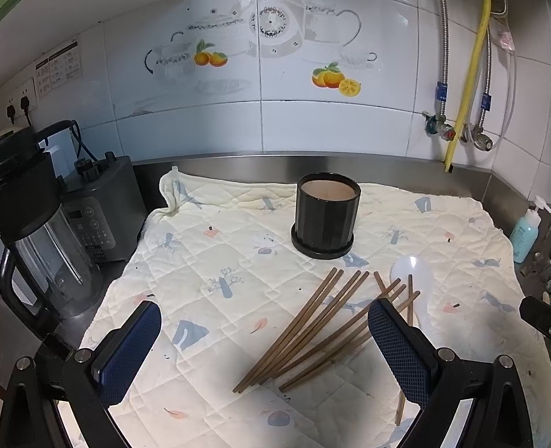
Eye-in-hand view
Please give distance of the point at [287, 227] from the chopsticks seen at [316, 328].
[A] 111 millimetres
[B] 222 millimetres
B
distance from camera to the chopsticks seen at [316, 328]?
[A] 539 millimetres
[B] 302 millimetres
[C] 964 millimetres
B
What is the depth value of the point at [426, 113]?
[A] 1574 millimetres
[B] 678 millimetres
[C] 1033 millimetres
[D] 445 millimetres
D
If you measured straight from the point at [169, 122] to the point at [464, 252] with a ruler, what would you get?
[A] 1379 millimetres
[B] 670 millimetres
B
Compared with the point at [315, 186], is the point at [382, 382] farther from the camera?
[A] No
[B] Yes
A
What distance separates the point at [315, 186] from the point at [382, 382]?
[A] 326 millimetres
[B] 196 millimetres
A
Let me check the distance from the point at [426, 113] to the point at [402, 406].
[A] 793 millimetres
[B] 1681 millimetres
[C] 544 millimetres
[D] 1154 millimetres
C
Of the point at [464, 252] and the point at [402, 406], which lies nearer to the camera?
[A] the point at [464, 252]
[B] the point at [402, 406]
B
